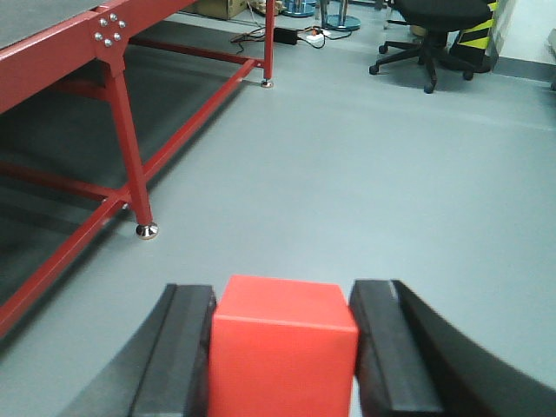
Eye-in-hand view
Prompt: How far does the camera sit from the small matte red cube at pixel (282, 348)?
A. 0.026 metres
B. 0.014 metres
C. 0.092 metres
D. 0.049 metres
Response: C. 0.092 metres

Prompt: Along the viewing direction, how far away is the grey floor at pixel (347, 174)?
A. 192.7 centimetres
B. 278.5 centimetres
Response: A. 192.7 centimetres

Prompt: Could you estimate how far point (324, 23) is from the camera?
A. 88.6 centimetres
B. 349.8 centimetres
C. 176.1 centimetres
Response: B. 349.8 centimetres

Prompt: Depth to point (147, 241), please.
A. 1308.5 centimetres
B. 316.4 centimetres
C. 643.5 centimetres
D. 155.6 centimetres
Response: D. 155.6 centimetres

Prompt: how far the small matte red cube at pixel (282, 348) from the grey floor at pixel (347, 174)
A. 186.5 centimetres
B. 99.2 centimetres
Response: A. 186.5 centimetres

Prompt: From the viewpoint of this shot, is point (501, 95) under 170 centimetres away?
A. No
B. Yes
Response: A. No

